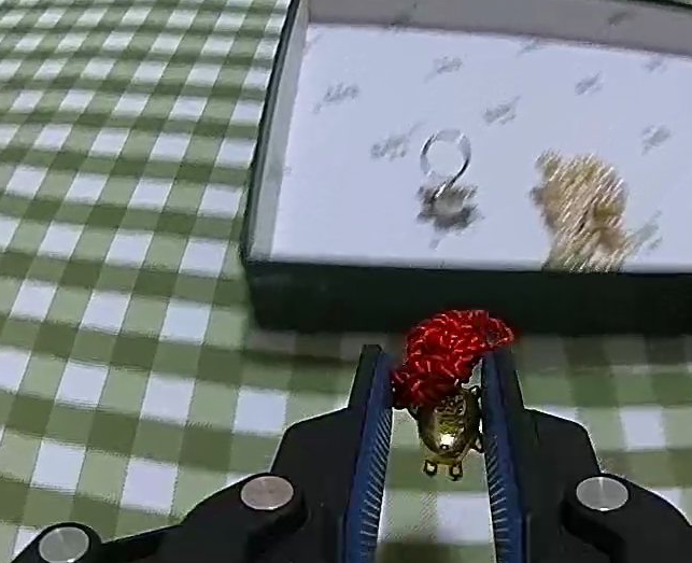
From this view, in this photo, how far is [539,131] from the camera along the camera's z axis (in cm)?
28.1

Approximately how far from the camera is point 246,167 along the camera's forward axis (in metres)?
0.262

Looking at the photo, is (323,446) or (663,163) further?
(663,163)

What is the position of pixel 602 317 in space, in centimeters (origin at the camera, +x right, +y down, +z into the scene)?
(8.1, 1.3, 20.1)

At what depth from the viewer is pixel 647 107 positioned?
0.984 ft

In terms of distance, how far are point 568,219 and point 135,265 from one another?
15.4 centimetres

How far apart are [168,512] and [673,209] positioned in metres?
0.222

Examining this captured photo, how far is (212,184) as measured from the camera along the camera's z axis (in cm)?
25.4

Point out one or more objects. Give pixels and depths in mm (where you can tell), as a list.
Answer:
- red-cord gold charm [446, 388]
- ring [446, 178]
- green tray [546, 301]: 194 mm

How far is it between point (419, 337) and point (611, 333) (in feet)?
0.369

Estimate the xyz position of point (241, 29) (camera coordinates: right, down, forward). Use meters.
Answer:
(-0.059, -0.133, 0.336)

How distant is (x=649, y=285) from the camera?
0.613 ft

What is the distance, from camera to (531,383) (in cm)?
19.9

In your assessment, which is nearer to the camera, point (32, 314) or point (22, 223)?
point (32, 314)

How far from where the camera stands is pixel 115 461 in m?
0.178

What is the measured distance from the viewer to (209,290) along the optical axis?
0.723 feet

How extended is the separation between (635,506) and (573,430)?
21 mm

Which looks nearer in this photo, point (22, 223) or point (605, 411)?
point (605, 411)
